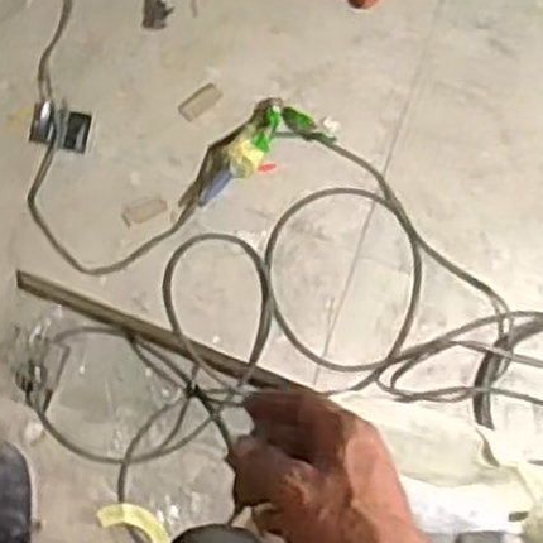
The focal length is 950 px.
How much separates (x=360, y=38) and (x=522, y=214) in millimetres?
336

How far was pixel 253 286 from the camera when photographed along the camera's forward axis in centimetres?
130.4

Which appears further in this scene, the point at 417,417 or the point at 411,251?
the point at 411,251

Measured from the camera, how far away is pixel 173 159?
131.5cm

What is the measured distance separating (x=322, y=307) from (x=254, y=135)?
252 millimetres

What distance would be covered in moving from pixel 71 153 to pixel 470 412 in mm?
632

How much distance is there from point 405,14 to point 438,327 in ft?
1.51

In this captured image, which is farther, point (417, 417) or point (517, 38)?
point (517, 38)

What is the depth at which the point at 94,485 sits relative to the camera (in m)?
1.35

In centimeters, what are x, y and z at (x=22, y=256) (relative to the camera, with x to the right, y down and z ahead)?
(-33.9, -1.8, 126.7)

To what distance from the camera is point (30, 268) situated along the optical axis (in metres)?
1.26

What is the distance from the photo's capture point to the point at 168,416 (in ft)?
4.53

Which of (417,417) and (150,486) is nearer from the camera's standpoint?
(417,417)

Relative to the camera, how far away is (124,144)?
4.285ft

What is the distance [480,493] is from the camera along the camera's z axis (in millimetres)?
1254

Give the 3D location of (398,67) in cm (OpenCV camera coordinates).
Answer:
(18.5, -29.9, 139.8)

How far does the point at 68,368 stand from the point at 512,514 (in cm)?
60.7

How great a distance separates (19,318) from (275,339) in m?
0.38

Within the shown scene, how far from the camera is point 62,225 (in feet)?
4.21

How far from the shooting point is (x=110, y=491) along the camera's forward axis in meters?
1.35

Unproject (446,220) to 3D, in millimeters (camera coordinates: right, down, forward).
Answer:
(238, -74, 1363)
